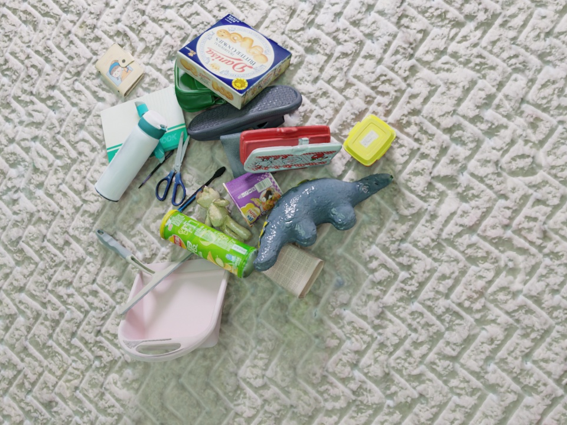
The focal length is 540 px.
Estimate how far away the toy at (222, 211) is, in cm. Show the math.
Opposite edges: (204, 186), (242, 241)
Physical span across the line of sight ≈ 14.7 cm
Span in pixels = √((242 - 204)² + (241 - 186)²) = 67 px
Depth = focal length × physical span / span in pixels = 540 × 14.7 / 67 = 118.5 cm
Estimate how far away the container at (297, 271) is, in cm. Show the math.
Opposite edges: (278, 254), (317, 277)
Physical span across the line of sight ≈ 9.4 cm
Span in pixels = √((317 - 278)² + (277 - 254)²) = 45 px
Depth = focal length × physical span / span in pixels = 540 × 9.4 / 45 = 112.8 cm
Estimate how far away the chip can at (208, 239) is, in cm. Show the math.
Opposite edges: (161, 220), (253, 265)
Physical span across the line of sight ≈ 22.1 cm
Span in pixels = √((253 - 161)² + (265 - 220)²) = 102 px
Depth = focal length × physical span / span in pixels = 540 × 22.1 / 102 = 117.0 cm
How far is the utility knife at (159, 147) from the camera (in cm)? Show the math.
Opposite edges: (139, 101), (162, 162)
Physical span across the line of sight ≈ 15.2 cm
Span in pixels = √((162 - 139)² + (162 - 101)²) = 65 px
Depth = focal length × physical span / span in pixels = 540 × 15.2 / 65 = 126.3 cm
